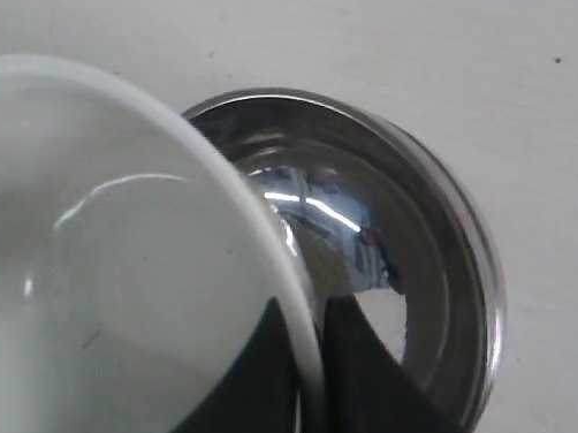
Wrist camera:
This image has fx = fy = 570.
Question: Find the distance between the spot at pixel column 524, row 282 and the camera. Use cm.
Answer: 22.4 centimetres

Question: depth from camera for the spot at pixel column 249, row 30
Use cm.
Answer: 28.9 centimetres

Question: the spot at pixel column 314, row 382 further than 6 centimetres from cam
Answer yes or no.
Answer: Yes

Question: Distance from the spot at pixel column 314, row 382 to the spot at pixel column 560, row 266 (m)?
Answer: 0.155 metres

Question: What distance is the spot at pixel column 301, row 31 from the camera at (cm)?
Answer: 27.5 centimetres

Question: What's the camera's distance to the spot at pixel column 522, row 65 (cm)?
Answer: 22.6 centimetres

